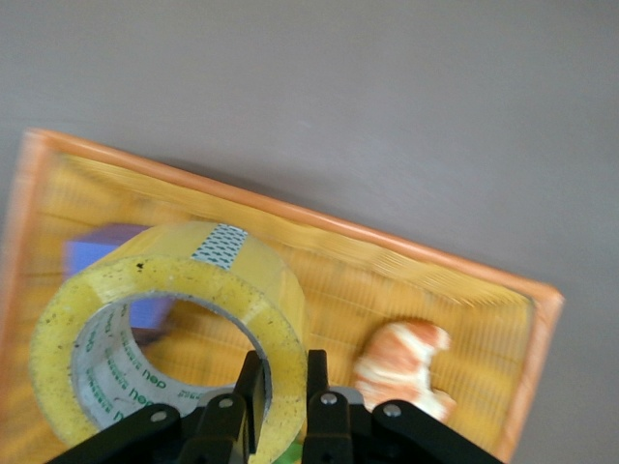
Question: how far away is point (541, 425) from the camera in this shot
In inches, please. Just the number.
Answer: 13.9

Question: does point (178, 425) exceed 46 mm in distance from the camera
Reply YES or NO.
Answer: YES

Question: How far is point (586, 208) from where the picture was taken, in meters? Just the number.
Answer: 0.328

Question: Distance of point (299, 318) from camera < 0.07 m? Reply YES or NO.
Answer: NO

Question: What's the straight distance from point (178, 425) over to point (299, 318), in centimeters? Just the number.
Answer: 5.4

